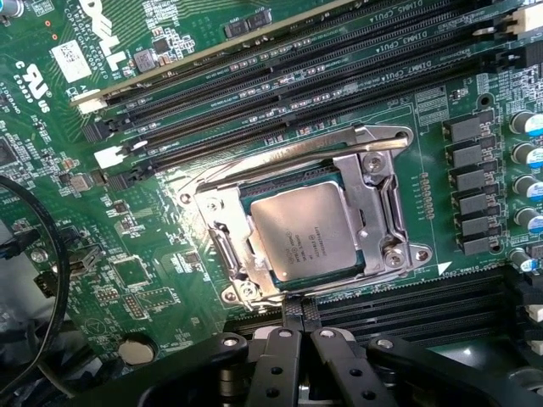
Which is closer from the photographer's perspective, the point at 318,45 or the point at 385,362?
the point at 385,362

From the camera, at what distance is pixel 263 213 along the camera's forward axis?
0.143 meters

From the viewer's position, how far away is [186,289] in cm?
17.4

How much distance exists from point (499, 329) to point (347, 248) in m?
0.091

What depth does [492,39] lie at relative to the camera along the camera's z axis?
108mm

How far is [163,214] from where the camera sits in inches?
6.16

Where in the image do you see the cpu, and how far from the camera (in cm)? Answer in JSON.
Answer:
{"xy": [307, 240], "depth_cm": 14.6}

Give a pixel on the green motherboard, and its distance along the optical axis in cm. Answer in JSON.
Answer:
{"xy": [170, 246], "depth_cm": 16.3}

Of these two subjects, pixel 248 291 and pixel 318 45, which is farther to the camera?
pixel 248 291

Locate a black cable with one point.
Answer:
(62, 281)

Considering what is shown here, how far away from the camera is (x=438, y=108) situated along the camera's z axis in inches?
5.01

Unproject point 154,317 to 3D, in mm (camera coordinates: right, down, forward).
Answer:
(-64, 61, 184)

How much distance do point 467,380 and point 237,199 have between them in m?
0.099

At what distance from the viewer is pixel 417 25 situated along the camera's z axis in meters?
0.114

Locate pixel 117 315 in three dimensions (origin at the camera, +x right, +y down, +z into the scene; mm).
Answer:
(-86, 60, 185)

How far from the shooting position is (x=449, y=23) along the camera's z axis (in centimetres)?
11.3

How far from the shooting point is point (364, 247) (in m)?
0.145

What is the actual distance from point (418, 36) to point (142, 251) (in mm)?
151

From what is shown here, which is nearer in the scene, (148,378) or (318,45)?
(148,378)

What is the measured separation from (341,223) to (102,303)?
0.138 m

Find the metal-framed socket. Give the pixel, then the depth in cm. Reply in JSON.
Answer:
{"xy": [383, 203], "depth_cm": 13.9}
